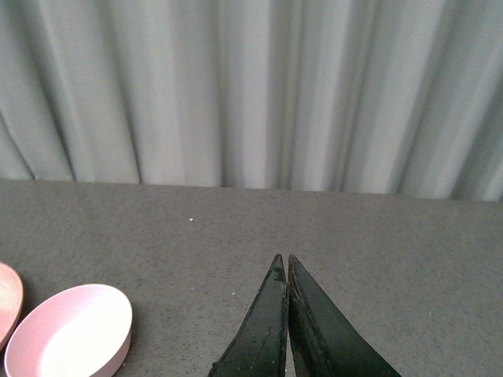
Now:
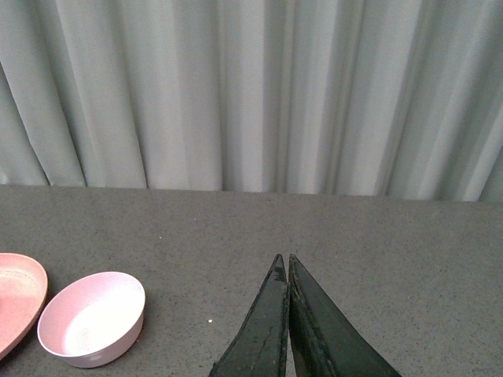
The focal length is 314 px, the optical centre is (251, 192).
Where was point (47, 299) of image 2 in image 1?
[22, 315]
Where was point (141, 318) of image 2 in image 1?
[128, 338]
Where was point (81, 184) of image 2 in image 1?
[68, 179]
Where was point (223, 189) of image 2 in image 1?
[223, 185]
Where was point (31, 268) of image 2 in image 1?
[6, 277]
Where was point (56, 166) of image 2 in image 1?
[41, 160]
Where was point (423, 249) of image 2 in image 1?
[442, 256]
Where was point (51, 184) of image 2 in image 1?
[36, 178]
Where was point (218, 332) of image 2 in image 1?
[216, 354]
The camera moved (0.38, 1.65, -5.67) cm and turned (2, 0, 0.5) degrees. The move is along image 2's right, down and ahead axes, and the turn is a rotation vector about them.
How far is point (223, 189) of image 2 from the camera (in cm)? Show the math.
In image 1: (223, 185)
Lens distortion: small
Corrected for the turn = (223, 185) rotated by (-2, 0, -0.5) degrees = (223, 196)
Disparity in y = 196 − 189 = 7 px, too small to triangulate
Estimated depth ≈ 75.2 cm
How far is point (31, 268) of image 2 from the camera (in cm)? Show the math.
In image 1: (6, 277)
Lens distortion: small
Corrected for the turn = (6, 277) rotated by (-2, 0, -0.5) degrees = (4, 291)
Disparity in x = 4 − 31 = -27 px
Pixels from centre = 4 − 251 = -247 px
Depth = (focal length × move right − pixels from centre × move ahead) ÷ disparity = (314 × 0.38 − (-247) × (-5.67)) ÷ (-27) = (119.32 − 1400.49) ÷ (-27) = -1281.17 ÷ (-27) = 47.5 cm
